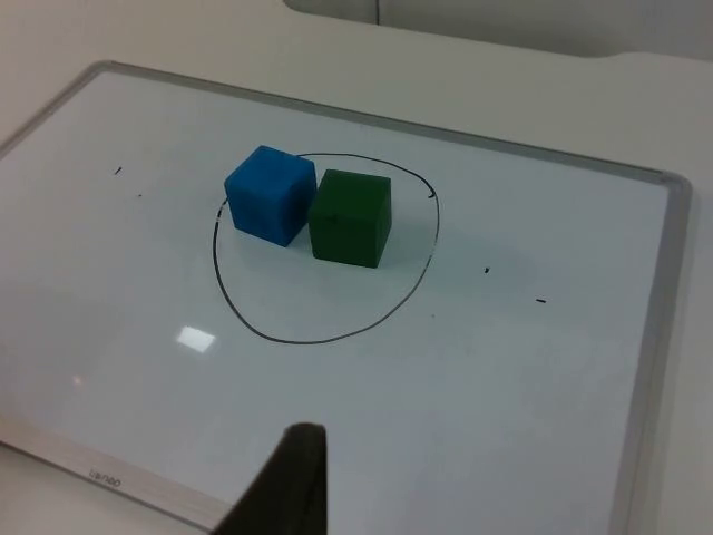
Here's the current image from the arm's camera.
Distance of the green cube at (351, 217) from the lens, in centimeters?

Close to 46.5 cm.

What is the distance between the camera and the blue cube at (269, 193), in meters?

Maybe 0.485 m.

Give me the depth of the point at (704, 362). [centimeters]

The depth is 43.9 cm.

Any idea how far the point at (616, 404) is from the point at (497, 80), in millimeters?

The distance is about 367 mm.

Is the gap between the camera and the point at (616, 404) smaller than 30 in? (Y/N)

Y

